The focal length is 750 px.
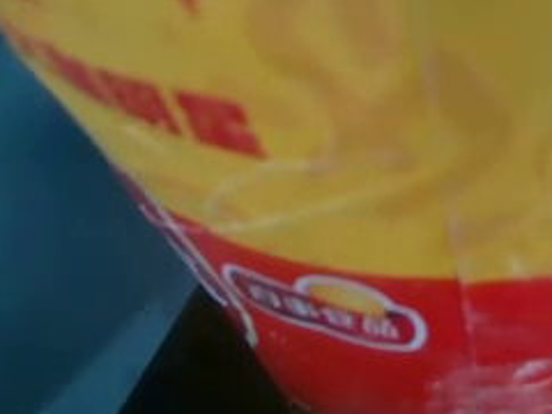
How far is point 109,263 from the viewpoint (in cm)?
30.9

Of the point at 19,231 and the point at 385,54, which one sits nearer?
the point at 385,54

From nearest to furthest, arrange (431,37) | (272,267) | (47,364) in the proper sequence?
(431,37) < (272,267) < (47,364)

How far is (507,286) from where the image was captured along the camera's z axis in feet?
0.161

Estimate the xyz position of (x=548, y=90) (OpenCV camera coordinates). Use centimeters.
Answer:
(1.4, -0.6, 3.6)

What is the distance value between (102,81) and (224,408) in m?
0.046

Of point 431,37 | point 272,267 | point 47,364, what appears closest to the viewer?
point 431,37

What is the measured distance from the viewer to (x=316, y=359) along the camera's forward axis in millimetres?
66

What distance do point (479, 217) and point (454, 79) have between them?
11mm

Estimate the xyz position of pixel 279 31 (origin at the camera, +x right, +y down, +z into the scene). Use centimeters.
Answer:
(0.0, -0.9, 3.8)

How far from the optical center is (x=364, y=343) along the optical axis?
0.060 m

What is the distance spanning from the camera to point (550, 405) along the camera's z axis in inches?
2.44

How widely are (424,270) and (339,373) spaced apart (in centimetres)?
2.0

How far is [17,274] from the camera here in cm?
30.9

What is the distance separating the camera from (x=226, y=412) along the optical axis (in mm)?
82

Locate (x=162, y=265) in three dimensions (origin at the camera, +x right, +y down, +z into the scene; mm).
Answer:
(-41, 22, 308)

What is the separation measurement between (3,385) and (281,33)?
27.5 centimetres

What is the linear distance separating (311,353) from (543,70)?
0.037 meters

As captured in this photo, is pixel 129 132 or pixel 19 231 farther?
pixel 19 231

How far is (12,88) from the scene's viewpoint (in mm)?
357

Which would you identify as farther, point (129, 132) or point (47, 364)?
point (47, 364)

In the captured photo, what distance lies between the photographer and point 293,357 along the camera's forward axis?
69mm

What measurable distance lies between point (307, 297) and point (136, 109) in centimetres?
1.9
